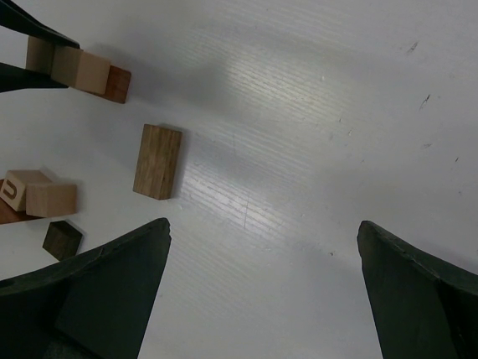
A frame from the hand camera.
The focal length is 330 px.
<question>Please check if the dark brown block located at (x=62, y=240)'s width goes beyond 7 cm.</question>
<answer>no</answer>
<question>Compute the norm of the vector from the tan block located at (x=77, y=68) to the plain tan cube located at (x=51, y=200). Roughly is fine. Answer in a sentence.</question>
<answer>The real-world distance between the tan block located at (x=77, y=68) and the plain tan cube located at (x=51, y=200) is approximately 13 cm.</answer>
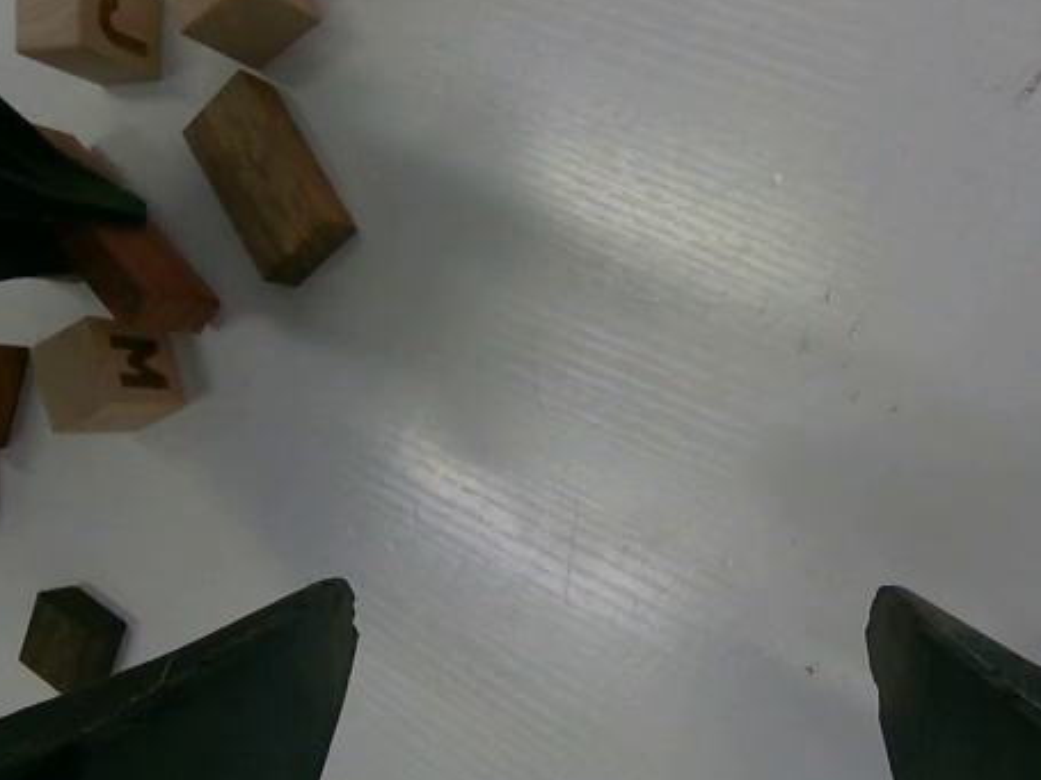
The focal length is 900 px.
<question>Please check if the block located at (x=289, y=216)'s width goes beyond 1 cm.</question>
<answer>yes</answer>
<question>Compute the norm of the vector from the block located at (x=289, y=216) to the tan cube located at (x=106, y=376). Roughly is fine. Answer in a sentence.</question>
<answer>The real-world distance between the block located at (x=289, y=216) and the tan cube located at (x=106, y=376) is approximately 8 cm.</answer>
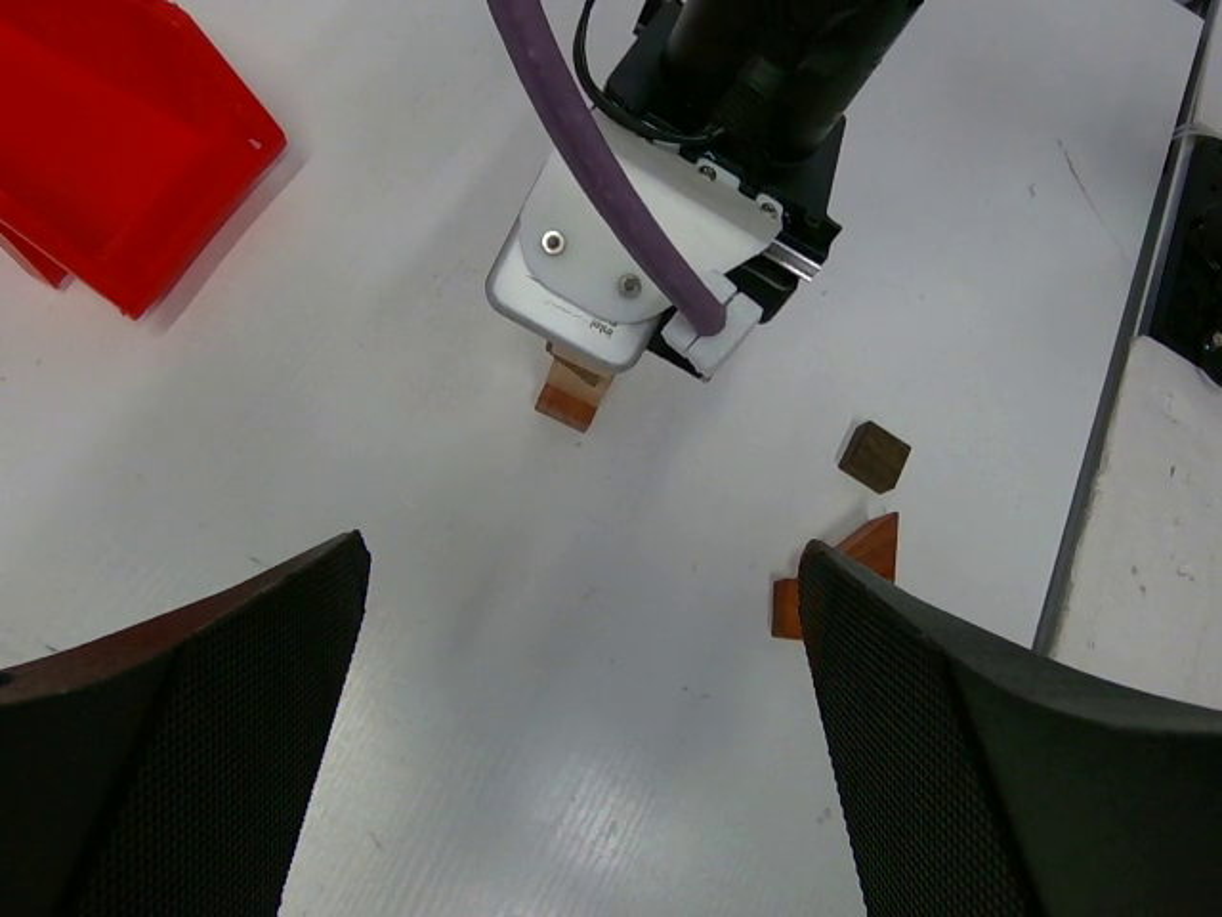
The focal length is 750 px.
<question>Please check if the dark brown cube located at (x=875, y=457)'s width goes beyond 7.4 cm.</question>
<answer>no</answer>
